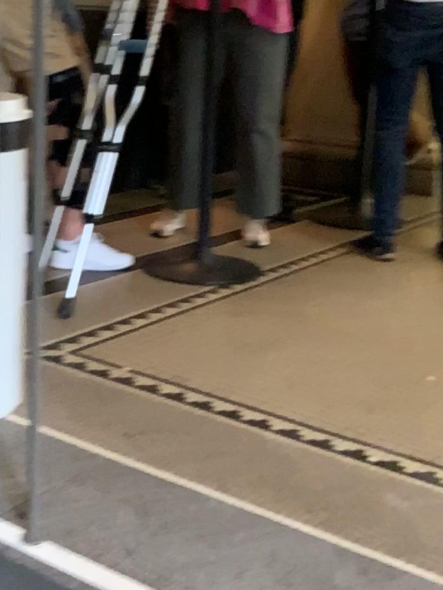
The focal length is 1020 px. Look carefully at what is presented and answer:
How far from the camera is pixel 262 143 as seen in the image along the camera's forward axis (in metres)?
4.12

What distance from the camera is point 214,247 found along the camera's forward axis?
4.00 m

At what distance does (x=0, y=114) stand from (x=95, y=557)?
0.94 metres

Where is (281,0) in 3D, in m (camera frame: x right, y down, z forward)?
(0.22, -1.08, 3.69)

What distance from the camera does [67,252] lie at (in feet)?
11.1

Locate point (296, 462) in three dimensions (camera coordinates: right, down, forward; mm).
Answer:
(155, 351, 2212)

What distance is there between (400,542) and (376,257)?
220cm

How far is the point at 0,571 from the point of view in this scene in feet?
5.83

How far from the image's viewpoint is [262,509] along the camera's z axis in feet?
6.51

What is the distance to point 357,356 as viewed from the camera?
2878 millimetres

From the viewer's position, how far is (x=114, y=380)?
2599 mm

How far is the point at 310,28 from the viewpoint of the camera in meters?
4.89

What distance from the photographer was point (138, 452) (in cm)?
220

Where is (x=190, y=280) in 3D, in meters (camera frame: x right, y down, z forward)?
(-0.11, -0.05, 3.55)
